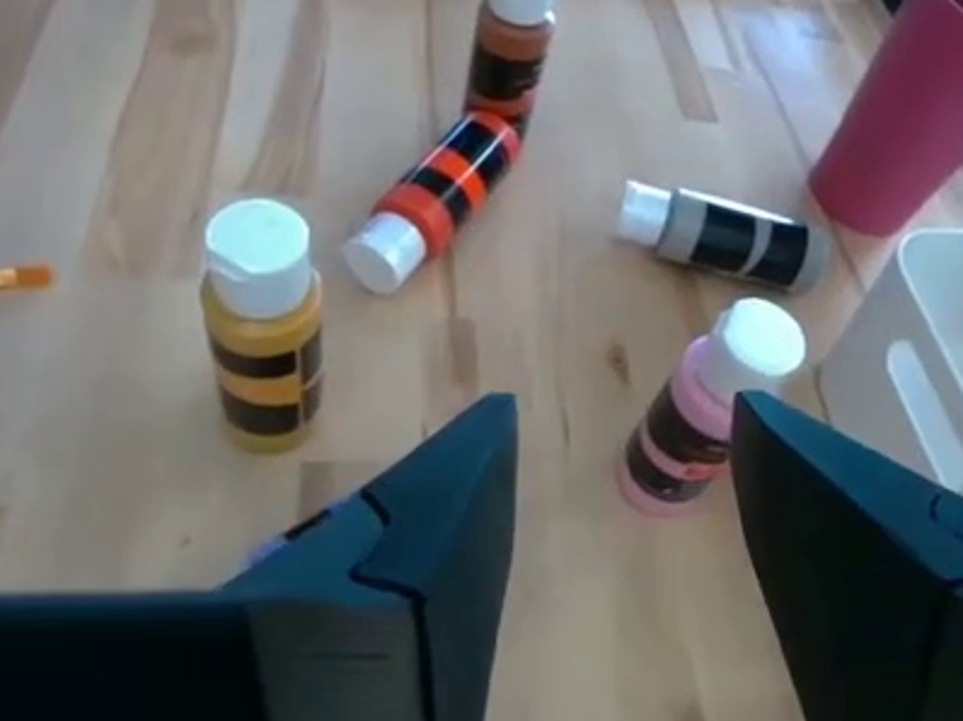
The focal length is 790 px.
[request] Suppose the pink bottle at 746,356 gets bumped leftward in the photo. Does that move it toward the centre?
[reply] Yes
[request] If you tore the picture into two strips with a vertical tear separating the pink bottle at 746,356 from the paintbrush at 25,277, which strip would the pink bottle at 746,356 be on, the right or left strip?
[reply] Right
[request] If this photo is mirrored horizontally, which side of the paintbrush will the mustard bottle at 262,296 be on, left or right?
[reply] Left
